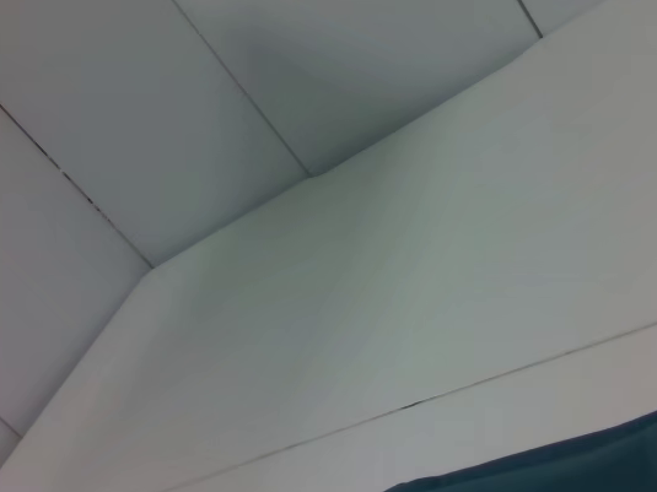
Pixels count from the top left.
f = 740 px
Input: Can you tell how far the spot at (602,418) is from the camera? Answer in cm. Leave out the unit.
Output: 39.4
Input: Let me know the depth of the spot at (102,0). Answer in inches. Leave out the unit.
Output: 40.7
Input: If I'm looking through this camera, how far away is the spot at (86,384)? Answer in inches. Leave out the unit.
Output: 40.7
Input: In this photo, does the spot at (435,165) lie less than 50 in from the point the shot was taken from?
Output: Yes.
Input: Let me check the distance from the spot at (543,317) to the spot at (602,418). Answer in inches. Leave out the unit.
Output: 4.2
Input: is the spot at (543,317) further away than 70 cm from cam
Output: No.
